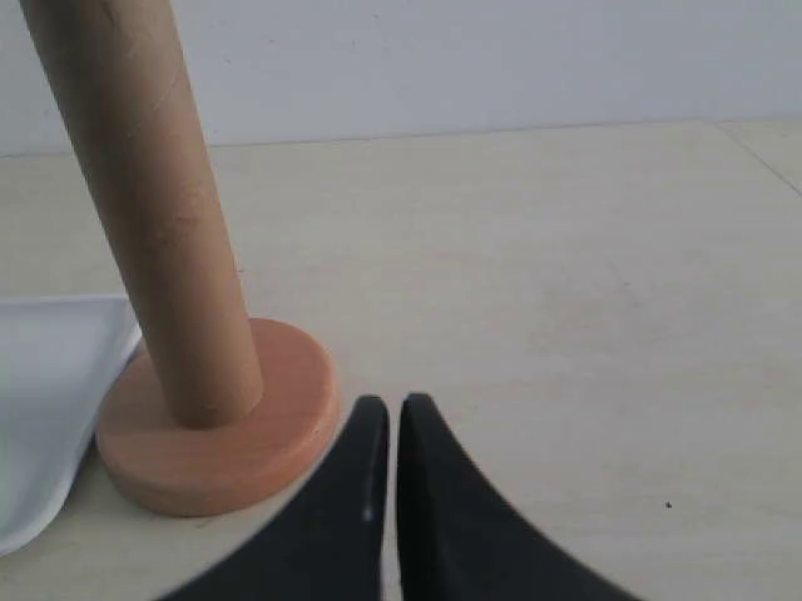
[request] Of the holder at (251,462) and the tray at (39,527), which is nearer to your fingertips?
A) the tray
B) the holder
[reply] B
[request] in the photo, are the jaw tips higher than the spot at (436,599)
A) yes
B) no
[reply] A
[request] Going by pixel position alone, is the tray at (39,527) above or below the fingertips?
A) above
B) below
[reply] B
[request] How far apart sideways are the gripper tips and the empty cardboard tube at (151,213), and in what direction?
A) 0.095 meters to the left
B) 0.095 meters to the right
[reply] A
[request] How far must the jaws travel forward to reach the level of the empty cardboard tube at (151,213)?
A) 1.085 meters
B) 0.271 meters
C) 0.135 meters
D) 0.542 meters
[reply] C
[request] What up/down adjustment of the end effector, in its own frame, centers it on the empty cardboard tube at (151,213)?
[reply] 0.010 meters up
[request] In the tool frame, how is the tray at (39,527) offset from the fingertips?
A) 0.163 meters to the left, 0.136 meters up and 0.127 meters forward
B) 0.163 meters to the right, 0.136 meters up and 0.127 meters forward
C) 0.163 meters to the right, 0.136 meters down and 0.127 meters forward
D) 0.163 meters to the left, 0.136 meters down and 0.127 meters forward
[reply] D
